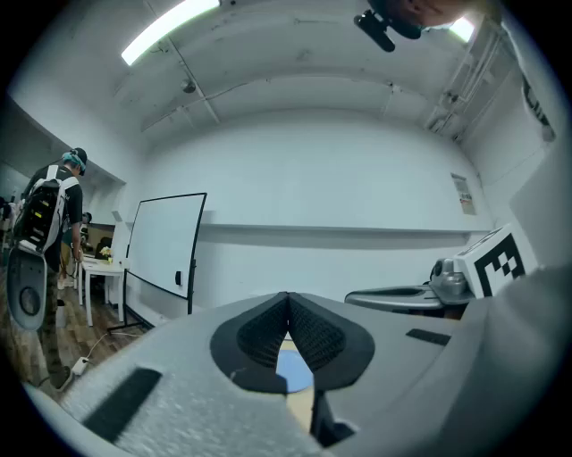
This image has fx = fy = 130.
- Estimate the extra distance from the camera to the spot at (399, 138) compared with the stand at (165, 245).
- 8.1 in
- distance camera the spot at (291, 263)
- 43.9 in
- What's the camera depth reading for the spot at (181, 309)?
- 42.6 in
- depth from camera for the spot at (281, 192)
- 44.7 in
